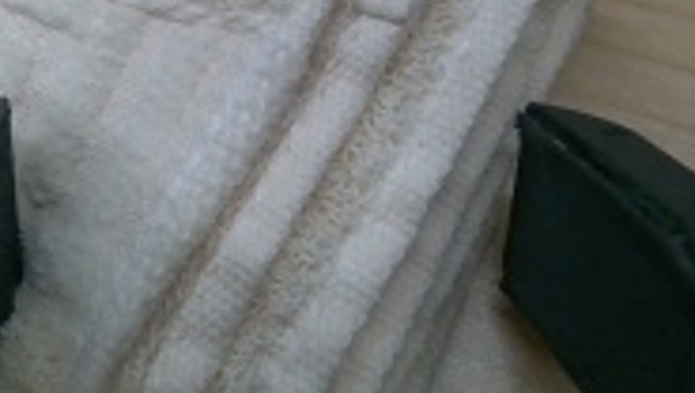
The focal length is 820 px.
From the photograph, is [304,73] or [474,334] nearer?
[304,73]

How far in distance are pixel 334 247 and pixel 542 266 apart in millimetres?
22

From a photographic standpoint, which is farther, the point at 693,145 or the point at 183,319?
the point at 693,145

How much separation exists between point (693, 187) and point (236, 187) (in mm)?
41

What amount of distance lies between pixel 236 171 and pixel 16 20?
1.29 inches

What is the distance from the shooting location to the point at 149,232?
82mm

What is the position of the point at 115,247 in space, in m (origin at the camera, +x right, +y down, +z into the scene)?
(-0.024, 0.005, 0.084)

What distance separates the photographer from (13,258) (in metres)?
0.07

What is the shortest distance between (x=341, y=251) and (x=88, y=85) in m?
0.03

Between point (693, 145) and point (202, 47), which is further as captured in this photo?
point (693, 145)

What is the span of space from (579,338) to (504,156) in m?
0.02

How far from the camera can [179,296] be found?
83mm

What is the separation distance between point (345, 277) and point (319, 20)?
0.03 metres

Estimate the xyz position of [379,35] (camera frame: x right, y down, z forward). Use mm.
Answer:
(3, -17, 88)

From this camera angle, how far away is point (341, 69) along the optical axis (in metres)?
0.09

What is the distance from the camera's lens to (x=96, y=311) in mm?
81

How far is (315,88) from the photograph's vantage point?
86mm

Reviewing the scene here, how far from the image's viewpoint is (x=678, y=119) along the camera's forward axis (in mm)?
123

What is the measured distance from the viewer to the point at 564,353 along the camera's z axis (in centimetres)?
9.0

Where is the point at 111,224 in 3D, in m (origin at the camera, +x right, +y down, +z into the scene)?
(-0.025, 0.003, 0.084)

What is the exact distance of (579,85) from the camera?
0.411ft
